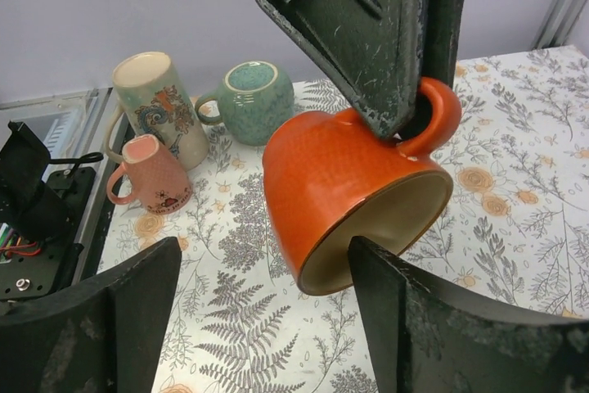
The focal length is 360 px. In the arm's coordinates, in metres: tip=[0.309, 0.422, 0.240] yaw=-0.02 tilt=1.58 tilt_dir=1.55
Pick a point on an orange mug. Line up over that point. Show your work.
Orange mug: at (333, 180)
Where the gripper would land: (264, 244)
Error right in the picture ~ 0.026 m
Error up in the picture ~ -0.008 m (measured parallel to the ground, though from here the point appears above the landing spot)
Picture right, in the arm's axes = (cos(yaw), sin(yaw)) = (cos(-0.02), sin(-0.02)) = (1.000, -0.020)
Picture up, in the arm's axes = (-sin(yaw), cos(yaw)) = (0.020, 1.000)
Move = error right * picture right + error up * picture up = 0.026 * (1.000, -0.020) + (-0.008) * (0.020, 1.000) = (0.026, -0.009) m
Target = tip + move = (0.309, 0.422) + (0.026, -0.009) = (0.335, 0.413) m
Length of the move = sqrt(0.026**2 + (-0.009)**2) = 0.028 m
Lined up before moving (within 0.02 m)? 0.028 >= 0.02, so no
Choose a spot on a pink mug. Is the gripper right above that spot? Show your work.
Pink mug: at (149, 172)
Where the gripper would land: (264, 244)
Error right in the picture ~ -0.150 m
Error up in the picture ~ 0.203 m
Picture right, in the arm's axes = (cos(yaw), sin(yaw)) = (cos(-0.02), sin(-0.02)) = (1.000, -0.020)
Picture up, in the arm's axes = (-sin(yaw), cos(yaw)) = (0.020, 1.000)
Move = error right * picture right + error up * picture up = -0.150 * (1.000, -0.020) + 0.203 * (0.020, 1.000) = (-0.146, 0.206) m
Target = tip + move = (0.309, 0.422) + (-0.146, 0.206) = (0.163, 0.628) m
Length of the move = sqrt((-0.146)**2 + 0.206**2) = 0.252 m
Lined up (within 0.02 m)? 0.252 >= 0.02, so no
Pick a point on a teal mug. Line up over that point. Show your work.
Teal mug: at (256, 99)
Where the gripper would land: (264, 244)
Error right in the picture ~ -0.026 m
Error up in the picture ~ 0.304 m
Picture right, in the arm's axes = (cos(yaw), sin(yaw)) = (cos(-0.02), sin(-0.02)) = (1.000, -0.020)
Picture up, in the arm's axes = (-sin(yaw), cos(yaw)) = (0.020, 1.000)
Move = error right * picture right + error up * picture up = -0.026 * (1.000, -0.020) + 0.304 * (0.020, 1.000) = (-0.020, 0.305) m
Target = tip + move = (0.309, 0.422) + (-0.020, 0.305) = (0.289, 0.727) m
Length of the move = sqrt((-0.020)**2 + 0.305**2) = 0.306 m
Lined up before moving (within 0.02 m)? 0.306 >= 0.02, so no
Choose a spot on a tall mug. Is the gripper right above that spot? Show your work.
Tall mug: at (152, 107)
Where the gripper would land: (264, 244)
Error right in the picture ~ -0.145 m
Error up in the picture ~ 0.269 m
Picture right, in the arm's axes = (cos(yaw), sin(yaw)) = (cos(-0.02), sin(-0.02)) = (1.000, -0.020)
Picture up, in the arm's axes = (-sin(yaw), cos(yaw)) = (0.020, 1.000)
Move = error right * picture right + error up * picture up = -0.145 * (1.000, -0.020) + 0.269 * (0.020, 1.000) = (-0.140, 0.272) m
Target = tip + move = (0.309, 0.422) + (-0.140, 0.272) = (0.169, 0.694) m
Length of the move = sqrt((-0.140)**2 + 0.272**2) = 0.306 m
Lined up (within 0.02 m)? 0.306 >= 0.02, so no
